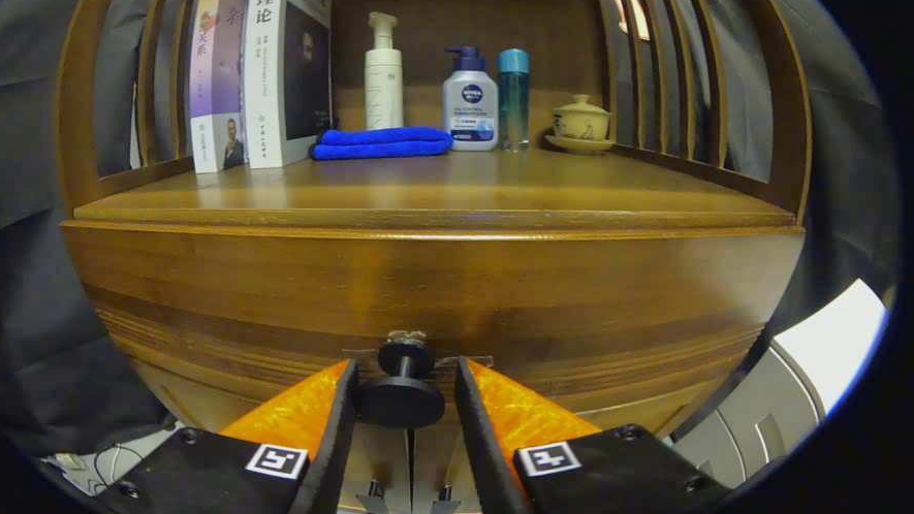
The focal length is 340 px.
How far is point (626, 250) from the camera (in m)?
0.121
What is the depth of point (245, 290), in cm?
14.3
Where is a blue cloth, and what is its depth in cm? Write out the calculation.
Pixel: (405, 140)
Endpoints: (313, 145), (452, 139)
Apparent size = √((452 - 313)² + (145 - 139)²) = 139 px
Physical size ≈ 13.2 cm
Depth = focal length × physical size / apparent size = 340 × 13.2 / 139 = 32.3 cm
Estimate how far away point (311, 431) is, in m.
0.081
